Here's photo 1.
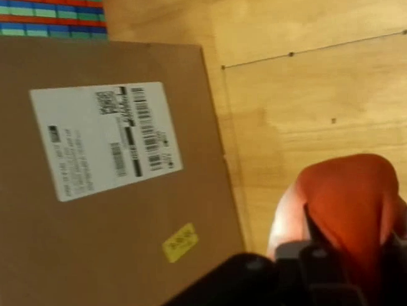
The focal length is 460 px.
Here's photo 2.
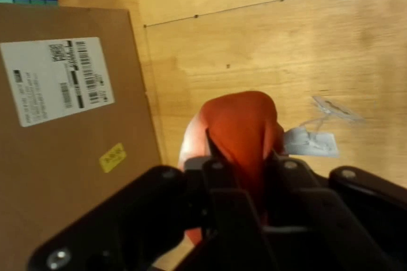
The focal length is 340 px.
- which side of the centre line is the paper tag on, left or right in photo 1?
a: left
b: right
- a
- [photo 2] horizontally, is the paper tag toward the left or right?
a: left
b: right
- a
